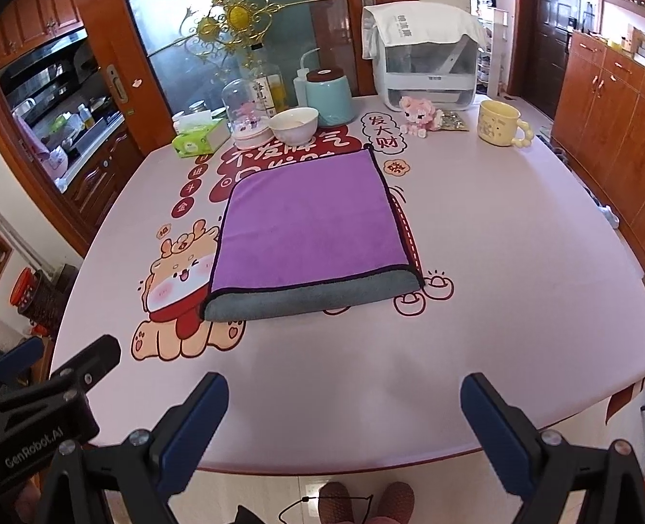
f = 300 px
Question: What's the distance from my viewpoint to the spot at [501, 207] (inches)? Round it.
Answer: approx. 17 in

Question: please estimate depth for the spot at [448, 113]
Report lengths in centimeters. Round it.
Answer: approx. 64 cm

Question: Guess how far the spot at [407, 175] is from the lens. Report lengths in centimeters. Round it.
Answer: approx. 51 cm

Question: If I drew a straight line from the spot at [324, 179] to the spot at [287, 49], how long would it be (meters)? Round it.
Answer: approx. 0.50 m

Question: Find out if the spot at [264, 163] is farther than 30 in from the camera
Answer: no

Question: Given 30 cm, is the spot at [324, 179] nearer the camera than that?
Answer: no

